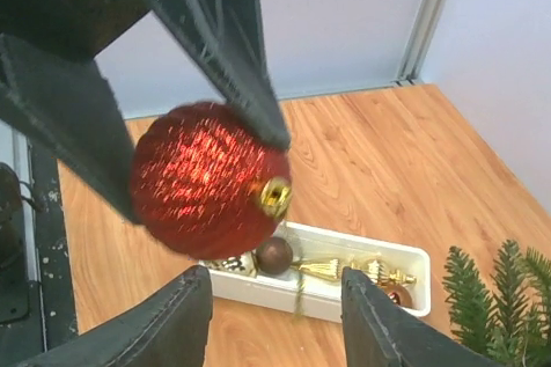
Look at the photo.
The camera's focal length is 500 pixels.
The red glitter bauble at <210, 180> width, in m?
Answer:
0.055 metres
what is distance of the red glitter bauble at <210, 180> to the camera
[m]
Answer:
0.156 metres
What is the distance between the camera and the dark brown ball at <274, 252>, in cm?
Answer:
61.4 centimetres
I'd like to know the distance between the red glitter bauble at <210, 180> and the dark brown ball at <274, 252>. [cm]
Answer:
46.1 centimetres
